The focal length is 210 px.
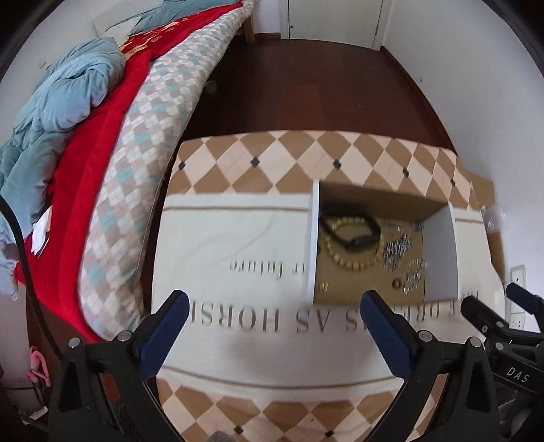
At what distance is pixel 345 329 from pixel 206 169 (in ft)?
0.967

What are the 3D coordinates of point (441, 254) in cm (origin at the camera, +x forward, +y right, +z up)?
(20.3, 21.6, -3.0)

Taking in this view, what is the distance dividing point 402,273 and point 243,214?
8.94 inches

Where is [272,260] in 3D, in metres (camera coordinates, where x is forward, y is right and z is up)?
(0.250, -0.001, -0.036)

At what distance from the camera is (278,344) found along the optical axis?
0.715ft

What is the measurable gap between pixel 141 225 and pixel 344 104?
112.3 cm

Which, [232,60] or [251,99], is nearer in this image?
[251,99]

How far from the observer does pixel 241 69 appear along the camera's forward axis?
1108 mm

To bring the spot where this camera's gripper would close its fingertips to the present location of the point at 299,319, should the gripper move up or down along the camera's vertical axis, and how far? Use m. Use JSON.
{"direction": "down", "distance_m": 0.069}

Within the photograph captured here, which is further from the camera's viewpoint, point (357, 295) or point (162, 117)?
point (162, 117)

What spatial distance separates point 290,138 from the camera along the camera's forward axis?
30.6cm

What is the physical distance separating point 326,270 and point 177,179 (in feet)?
0.842

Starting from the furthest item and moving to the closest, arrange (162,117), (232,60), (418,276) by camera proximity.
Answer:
1. (232,60)
2. (162,117)
3. (418,276)

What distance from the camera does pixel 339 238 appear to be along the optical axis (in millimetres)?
234

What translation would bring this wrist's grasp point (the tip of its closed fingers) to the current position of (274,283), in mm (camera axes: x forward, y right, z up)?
(111, 1, -27)

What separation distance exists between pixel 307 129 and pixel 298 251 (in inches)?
32.02

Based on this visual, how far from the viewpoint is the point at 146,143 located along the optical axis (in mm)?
326

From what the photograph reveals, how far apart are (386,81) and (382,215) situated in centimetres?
147.9

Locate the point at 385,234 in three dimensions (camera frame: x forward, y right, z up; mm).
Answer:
(252, 150, -5)

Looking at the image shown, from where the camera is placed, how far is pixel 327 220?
25.7cm

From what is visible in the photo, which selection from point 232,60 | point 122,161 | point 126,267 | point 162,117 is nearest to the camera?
point 126,267

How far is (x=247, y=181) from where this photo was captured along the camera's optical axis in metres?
0.286

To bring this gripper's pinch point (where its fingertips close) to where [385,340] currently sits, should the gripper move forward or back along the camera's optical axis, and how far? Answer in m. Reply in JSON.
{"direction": "back", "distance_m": 0.053}

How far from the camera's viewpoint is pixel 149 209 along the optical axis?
325 mm

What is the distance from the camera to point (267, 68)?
3.598ft

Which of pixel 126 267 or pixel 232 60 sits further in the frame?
pixel 232 60

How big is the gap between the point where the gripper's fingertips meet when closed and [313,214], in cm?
8.8
